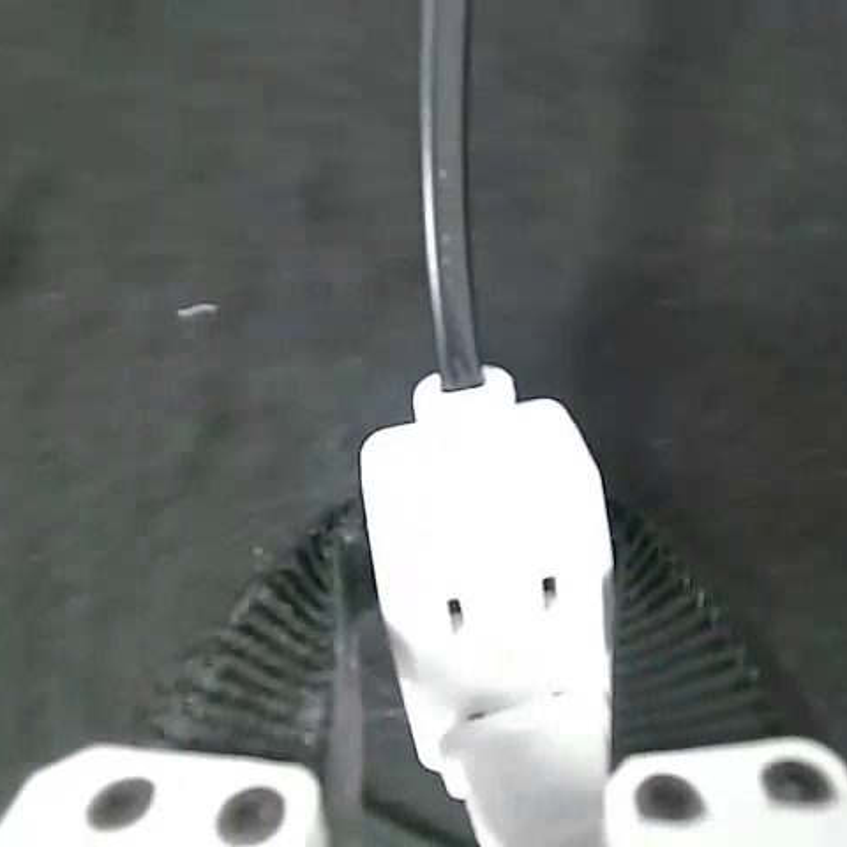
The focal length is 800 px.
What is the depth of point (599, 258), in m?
0.133
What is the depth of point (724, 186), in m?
0.128
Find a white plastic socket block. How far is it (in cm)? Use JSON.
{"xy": [509, 572], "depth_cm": 11.1}
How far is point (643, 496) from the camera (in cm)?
14.3
